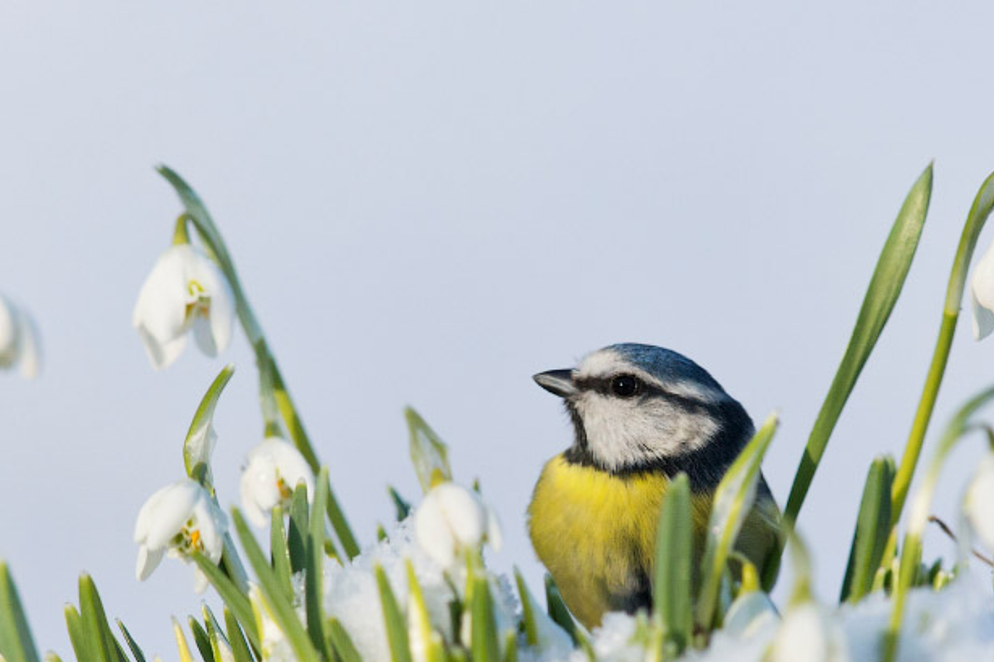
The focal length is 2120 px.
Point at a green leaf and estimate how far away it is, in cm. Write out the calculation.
Location: (860, 344)
Endpoints: (763, 586), (931, 163)
Size in the image = √((931 − 763)² + (586 − 163)²) = 455 px
Real size ≈ 6.3 cm
Depth = focal length × real size ÷ size in the image = 2120 × 6.3 ÷ 455 = 29.4 cm
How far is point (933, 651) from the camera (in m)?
0.24
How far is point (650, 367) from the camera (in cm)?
36.6
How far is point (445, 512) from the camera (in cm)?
24.6
